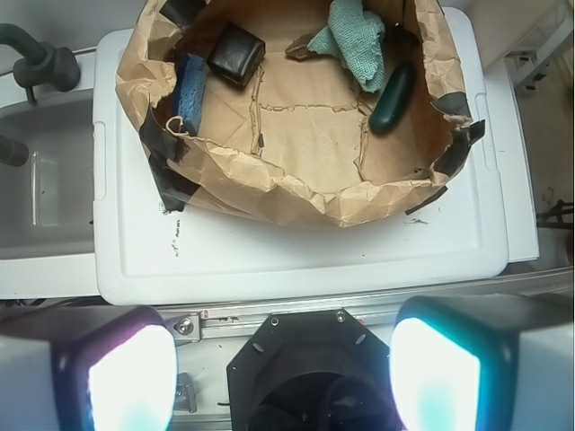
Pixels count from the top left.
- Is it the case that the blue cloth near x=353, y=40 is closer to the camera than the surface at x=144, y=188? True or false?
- true
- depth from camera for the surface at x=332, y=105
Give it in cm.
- approximately 29.7cm
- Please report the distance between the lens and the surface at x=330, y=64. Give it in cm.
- approximately 29.9cm
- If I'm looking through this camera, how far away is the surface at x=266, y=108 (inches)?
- approximately 11.7in
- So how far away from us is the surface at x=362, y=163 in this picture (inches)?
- approximately 11.4in
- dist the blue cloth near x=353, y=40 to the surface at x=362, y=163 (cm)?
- approximately 11.0cm
